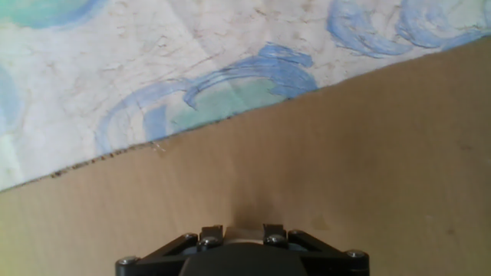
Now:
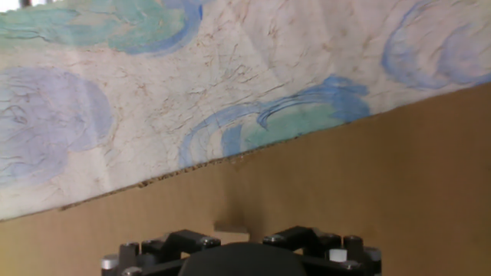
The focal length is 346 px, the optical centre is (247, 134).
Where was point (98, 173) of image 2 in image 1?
[8, 163]
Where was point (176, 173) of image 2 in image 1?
[92, 161]
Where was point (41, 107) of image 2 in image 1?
out of view
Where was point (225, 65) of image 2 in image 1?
[144, 37]
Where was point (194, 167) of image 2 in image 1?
[112, 154]
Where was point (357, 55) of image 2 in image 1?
[298, 19]
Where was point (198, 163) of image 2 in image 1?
[117, 149]
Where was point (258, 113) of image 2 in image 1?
[184, 91]
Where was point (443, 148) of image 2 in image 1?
[404, 125]
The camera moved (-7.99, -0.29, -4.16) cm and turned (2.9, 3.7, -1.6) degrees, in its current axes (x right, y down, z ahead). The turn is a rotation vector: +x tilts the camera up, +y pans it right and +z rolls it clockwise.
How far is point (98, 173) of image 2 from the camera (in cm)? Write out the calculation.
In image 1: (8, 163)
Lens distortion: small
Without the rotation = (8, 163) rotated by (-2.9, -3.7, 1.6) degrees = (-29, 175)
Disparity in x = -29 − 98 = -127 px
Pixels from centre = -29 − 247 = -276 px
Depth = (focal length × move right − pixels from centre × move ahead) / disparity = (346 × (-7.99) − (-276) × (-4.16)) / (-127) = (-2764.54 − 1148.16) / (-127) = -3912.7 / (-127) = 30.8 cm
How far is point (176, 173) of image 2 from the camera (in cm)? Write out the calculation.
In image 1: (92, 161)
Lens distortion: small
Without the rotation = (92, 161) rotated by (-2.9, -3.7, 1.6) degrees = (62, 175)
Disparity in x = 62 − 176 = -114 px
Pixels from centre = 62 − 247 = -185 px
Depth = (focal length × move right − pixels from centre × move ahead) / disparity = (346 × (-7.99) − (-185) × (-4.16)) / (-114) = (-2764.54 − 769.6) / (-114) = -3534.14 / (-114) = 31.0 cm
